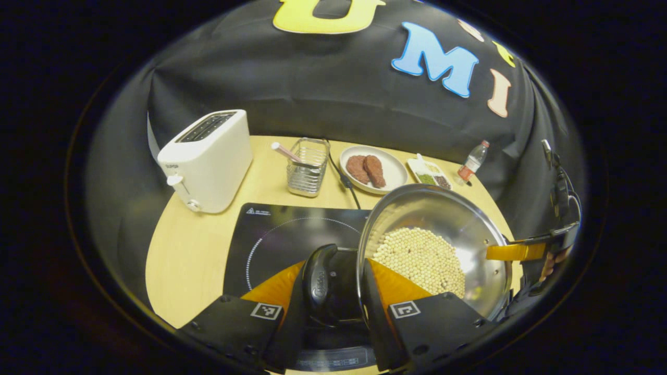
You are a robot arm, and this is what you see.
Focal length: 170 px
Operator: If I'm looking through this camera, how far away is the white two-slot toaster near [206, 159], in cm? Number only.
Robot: 20.8
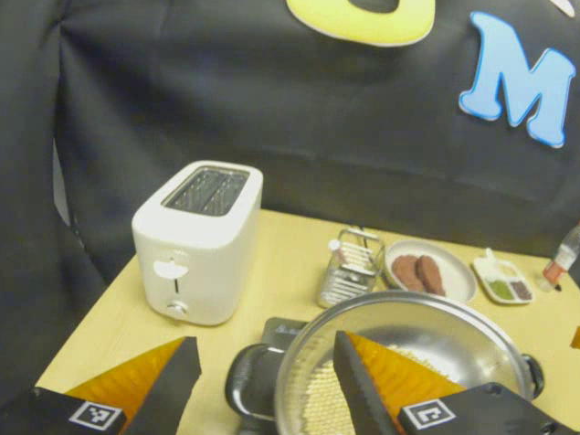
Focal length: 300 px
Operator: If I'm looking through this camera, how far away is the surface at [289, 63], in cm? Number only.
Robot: 48.2
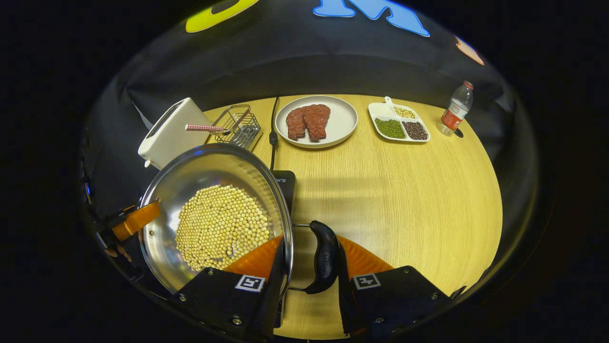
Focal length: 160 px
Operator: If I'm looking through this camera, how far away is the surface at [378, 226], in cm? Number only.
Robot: 23.1
